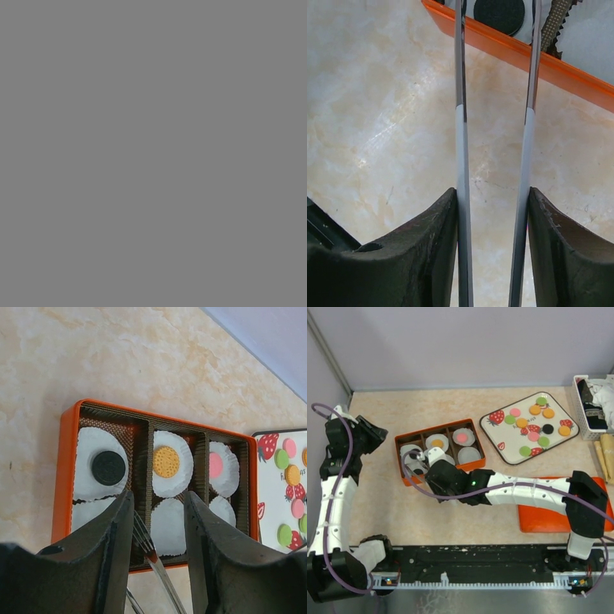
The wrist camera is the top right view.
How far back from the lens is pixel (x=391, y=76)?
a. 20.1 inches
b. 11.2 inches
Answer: b.
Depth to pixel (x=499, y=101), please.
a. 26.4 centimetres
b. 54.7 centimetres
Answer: a.
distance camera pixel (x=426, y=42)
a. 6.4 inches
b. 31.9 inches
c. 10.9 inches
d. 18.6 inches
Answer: c.
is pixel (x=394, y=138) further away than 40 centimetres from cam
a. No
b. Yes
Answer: a.
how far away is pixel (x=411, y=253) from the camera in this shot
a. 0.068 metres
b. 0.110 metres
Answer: a.
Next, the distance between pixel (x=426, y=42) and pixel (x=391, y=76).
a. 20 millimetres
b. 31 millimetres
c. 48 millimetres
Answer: c.
